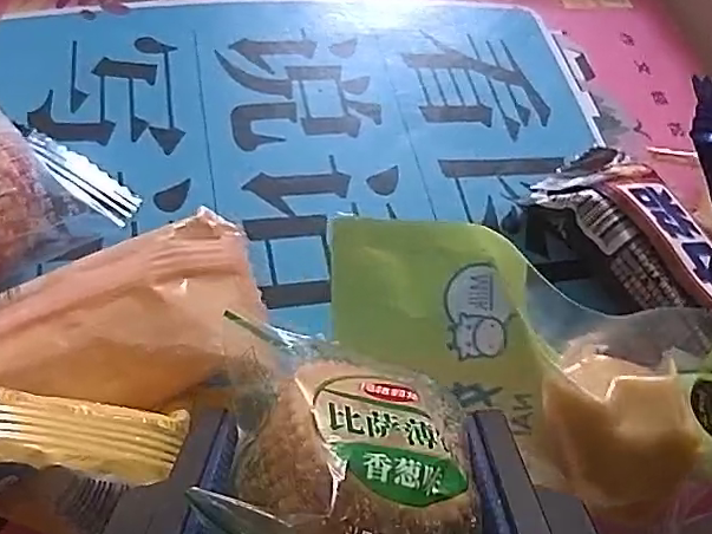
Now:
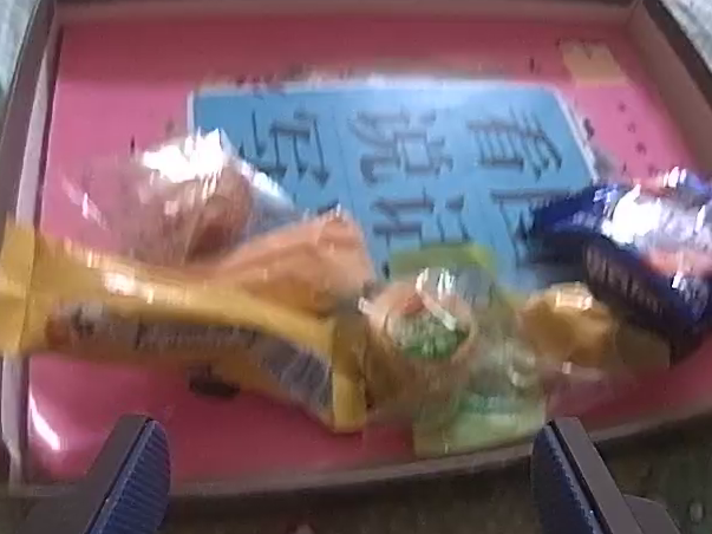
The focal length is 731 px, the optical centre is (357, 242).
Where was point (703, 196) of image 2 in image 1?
out of view
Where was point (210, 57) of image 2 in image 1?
out of view
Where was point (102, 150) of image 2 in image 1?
out of view
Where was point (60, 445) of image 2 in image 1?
out of view
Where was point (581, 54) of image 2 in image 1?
out of view
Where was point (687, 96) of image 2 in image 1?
out of view
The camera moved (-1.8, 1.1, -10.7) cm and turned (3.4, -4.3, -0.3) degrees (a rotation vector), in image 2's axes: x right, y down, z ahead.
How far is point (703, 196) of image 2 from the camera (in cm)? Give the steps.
Match in image 1: out of view, so can't triangulate
Depth by eye ≈ 23.6 cm
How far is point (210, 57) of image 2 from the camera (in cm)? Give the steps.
Match in image 1: out of view, so can't triangulate
Depth by eye ≈ 30.6 cm
